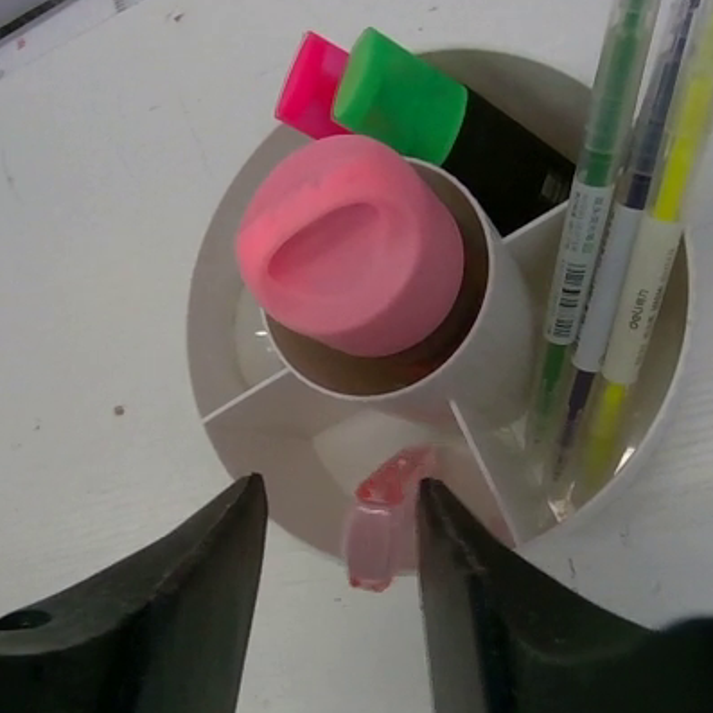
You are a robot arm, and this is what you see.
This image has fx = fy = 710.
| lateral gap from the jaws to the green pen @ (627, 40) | right by 6 centimetres |
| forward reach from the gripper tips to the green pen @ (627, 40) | 8 centimetres |
